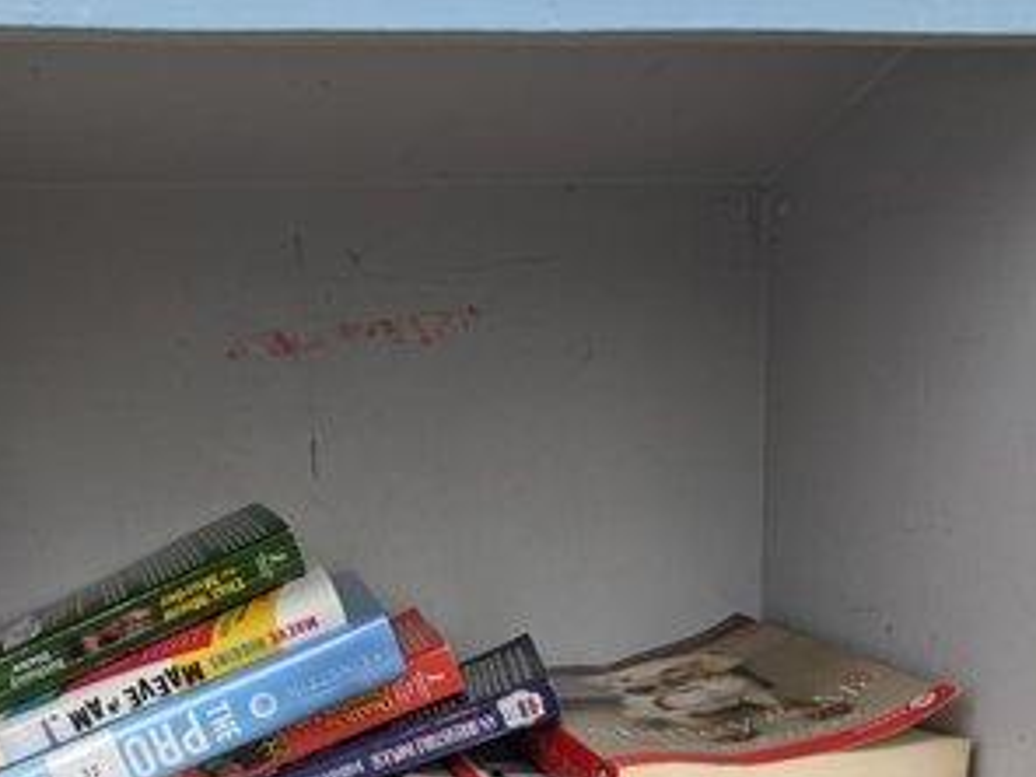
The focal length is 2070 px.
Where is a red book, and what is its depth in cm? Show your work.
Position in the image: (747, 736)
Edge pixels: (530, 736), (964, 743)
Span in the image = sqrt((964 - 530)**2 + (743 - 736)**2) = 434 px
Physical span ~ 20.3 cm
Depth = focal length * physical span / span in the image = 2070 * 20.3 / 434 = 96.8 cm
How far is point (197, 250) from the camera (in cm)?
115.0
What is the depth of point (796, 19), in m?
0.774
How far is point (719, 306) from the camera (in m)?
1.194
